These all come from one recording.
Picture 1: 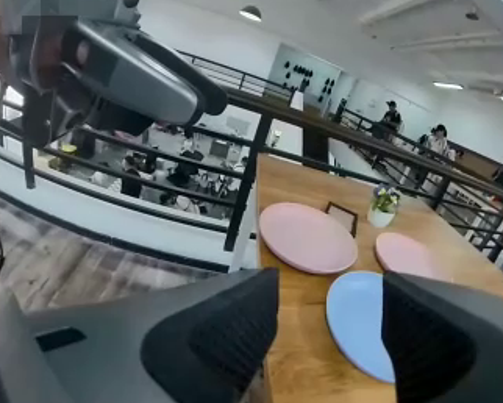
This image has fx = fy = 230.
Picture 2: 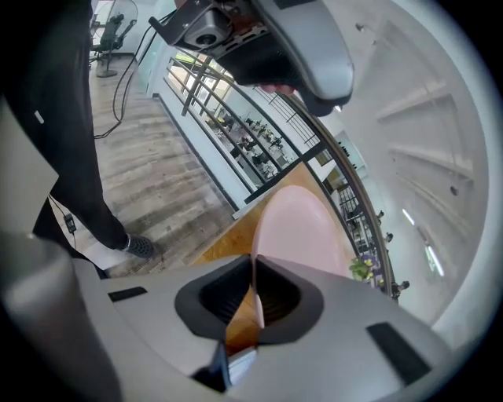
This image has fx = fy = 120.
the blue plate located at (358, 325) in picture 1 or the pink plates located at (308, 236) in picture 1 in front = The blue plate
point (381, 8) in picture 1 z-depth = 130.4 inches
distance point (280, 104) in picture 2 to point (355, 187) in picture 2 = 239.3 inches
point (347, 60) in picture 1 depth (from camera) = 194.0 inches
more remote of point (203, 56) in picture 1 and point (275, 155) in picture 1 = Point (203, 56) in picture 1
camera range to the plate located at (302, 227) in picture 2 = 7.0 inches
